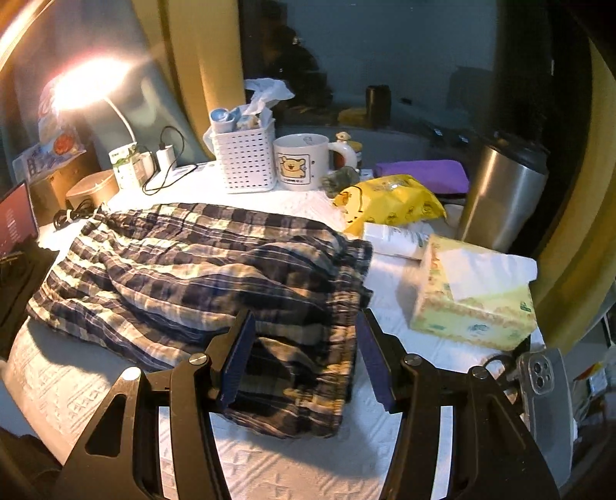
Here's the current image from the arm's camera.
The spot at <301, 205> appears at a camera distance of 362mm.
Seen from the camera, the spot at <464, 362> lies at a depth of 161mm.
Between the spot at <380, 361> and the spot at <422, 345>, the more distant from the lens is the spot at <422, 345>.
